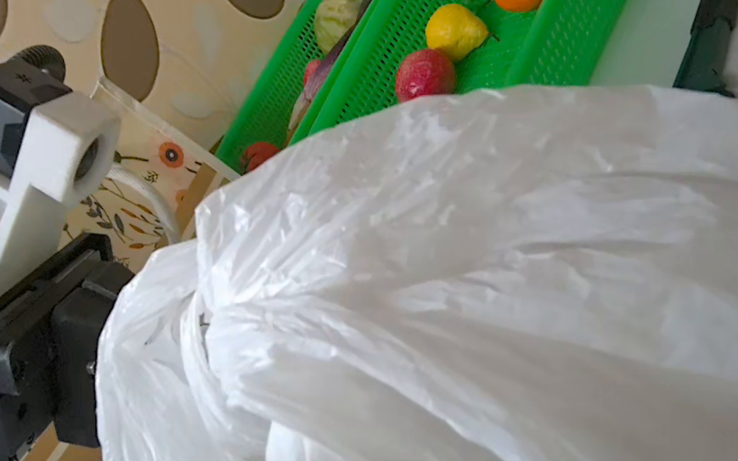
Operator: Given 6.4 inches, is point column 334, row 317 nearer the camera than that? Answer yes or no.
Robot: yes
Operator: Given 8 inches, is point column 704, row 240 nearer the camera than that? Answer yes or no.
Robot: yes
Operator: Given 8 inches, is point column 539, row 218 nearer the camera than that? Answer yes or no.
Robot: yes
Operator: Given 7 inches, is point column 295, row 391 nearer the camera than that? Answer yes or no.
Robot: yes
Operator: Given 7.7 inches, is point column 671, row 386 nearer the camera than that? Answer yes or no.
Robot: yes
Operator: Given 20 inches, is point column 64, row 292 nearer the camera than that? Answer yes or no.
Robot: yes
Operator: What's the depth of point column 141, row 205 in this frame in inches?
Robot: 21.3
